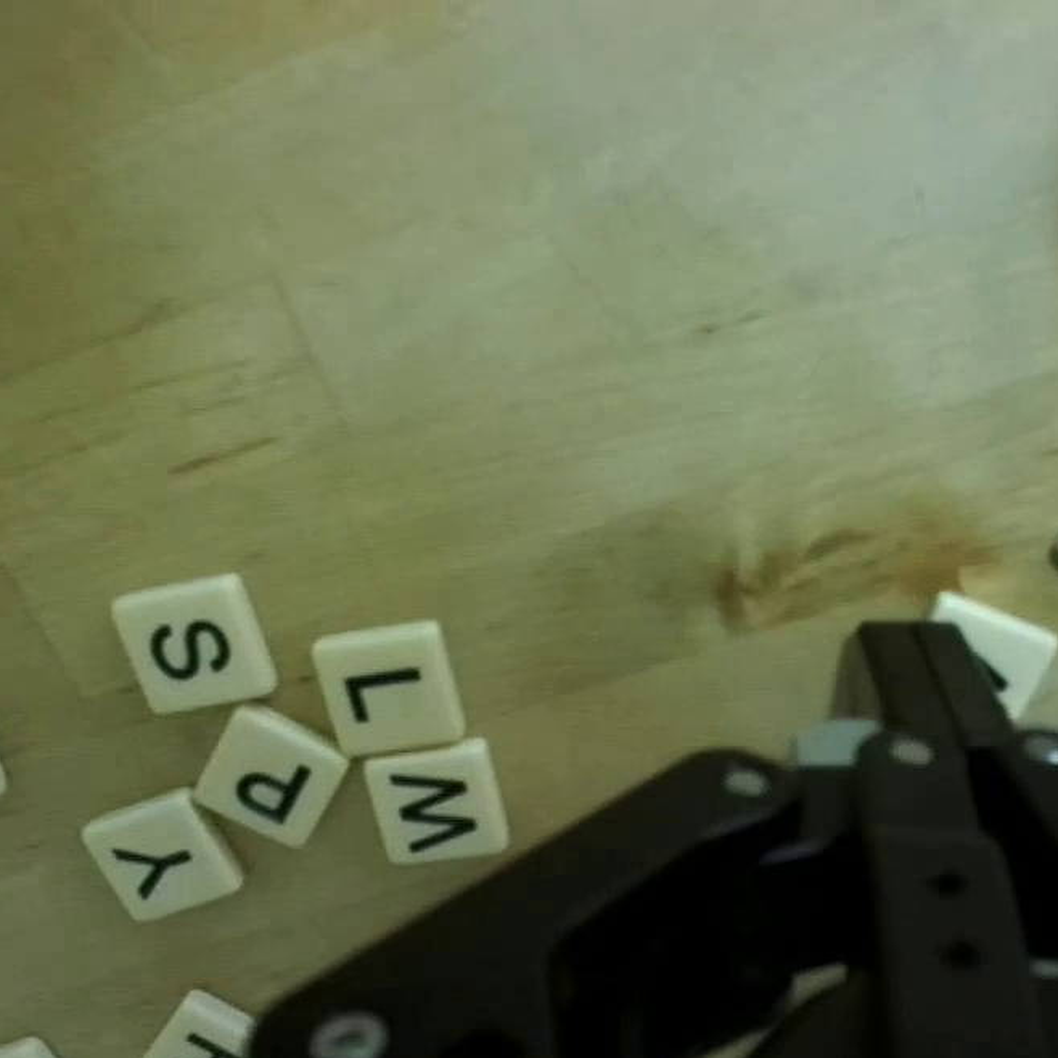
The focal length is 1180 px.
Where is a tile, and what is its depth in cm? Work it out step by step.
Pixel: (270, 782)
Opposite edges: (215, 746), (328, 805)
Size in the image = sqrt((328 - 215)**2 + (805 - 746)**2) = 127 px
Real size ~ 1.9 cm
Distance from the camera = focal length * real size / size in the image = 1180 * 1.9 / 127 = 17.7 cm
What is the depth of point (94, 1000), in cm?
19.9
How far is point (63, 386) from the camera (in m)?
0.162
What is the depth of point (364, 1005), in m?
0.089
